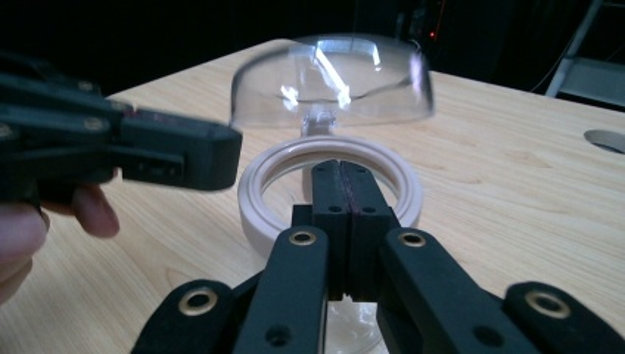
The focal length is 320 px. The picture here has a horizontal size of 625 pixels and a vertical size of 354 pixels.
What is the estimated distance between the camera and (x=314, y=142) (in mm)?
166

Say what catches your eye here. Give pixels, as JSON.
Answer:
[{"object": "raised lid", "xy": [332, 77]}, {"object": "rim ring", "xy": [258, 199]}]

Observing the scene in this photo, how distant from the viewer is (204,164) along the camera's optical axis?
0.375 ft

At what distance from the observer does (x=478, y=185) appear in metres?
0.278

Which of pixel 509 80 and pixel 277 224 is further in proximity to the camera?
pixel 509 80

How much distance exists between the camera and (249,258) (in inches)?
8.69

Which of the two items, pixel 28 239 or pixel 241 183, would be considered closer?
pixel 28 239

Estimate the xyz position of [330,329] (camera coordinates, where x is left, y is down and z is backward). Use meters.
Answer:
(-0.011, 0.086, -0.181)

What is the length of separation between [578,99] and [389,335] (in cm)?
171.5

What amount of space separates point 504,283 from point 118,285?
247 millimetres

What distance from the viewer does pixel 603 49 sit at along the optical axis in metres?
1.226

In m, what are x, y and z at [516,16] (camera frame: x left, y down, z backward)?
(-0.840, -0.656, -1.304)

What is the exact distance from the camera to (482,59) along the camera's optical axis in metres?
1.398

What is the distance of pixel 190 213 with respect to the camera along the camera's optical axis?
0.257 metres

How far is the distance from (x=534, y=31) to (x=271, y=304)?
5.979ft

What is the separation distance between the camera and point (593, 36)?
4.005 feet

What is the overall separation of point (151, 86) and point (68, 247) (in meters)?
0.305

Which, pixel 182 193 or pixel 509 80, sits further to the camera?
pixel 509 80
